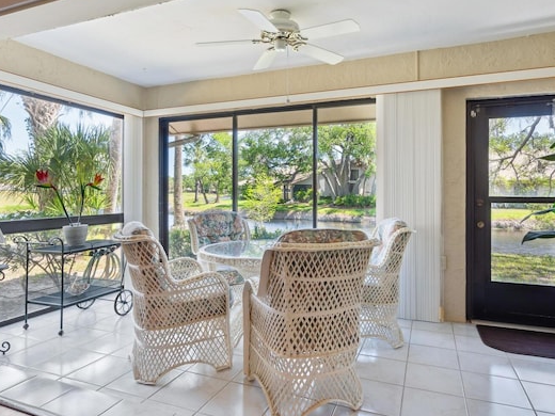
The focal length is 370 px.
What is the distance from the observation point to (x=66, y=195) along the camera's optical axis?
12.5ft

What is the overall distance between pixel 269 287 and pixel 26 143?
9.63ft

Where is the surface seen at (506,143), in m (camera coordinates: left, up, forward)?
(-2.13, 0.60, 3.29)

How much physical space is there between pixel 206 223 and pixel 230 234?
0.93ft

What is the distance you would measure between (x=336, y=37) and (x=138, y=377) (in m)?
2.97

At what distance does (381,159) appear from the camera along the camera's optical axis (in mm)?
3555

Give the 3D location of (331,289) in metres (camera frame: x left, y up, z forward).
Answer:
(-0.28, -0.42, 1.92)

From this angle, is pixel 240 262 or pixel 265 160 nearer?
pixel 240 262

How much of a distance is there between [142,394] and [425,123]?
10.2ft

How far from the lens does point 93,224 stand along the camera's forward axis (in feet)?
13.7

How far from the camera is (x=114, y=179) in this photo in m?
4.48

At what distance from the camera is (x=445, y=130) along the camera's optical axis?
339 cm

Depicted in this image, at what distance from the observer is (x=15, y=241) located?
3455mm

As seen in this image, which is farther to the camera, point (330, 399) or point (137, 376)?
point (137, 376)

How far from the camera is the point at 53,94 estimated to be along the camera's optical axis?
3577 millimetres

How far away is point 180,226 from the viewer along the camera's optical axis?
4.82m

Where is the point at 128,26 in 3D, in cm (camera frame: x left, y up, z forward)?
(119, 146, 292)

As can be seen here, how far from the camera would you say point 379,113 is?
11.6 ft

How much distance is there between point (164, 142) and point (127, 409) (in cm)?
344

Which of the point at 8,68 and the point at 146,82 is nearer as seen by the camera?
the point at 8,68

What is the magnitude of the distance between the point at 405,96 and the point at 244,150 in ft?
6.25

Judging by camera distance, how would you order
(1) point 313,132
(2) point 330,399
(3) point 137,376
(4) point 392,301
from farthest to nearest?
(1) point 313,132, (4) point 392,301, (3) point 137,376, (2) point 330,399

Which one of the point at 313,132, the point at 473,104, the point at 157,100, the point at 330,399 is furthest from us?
the point at 157,100
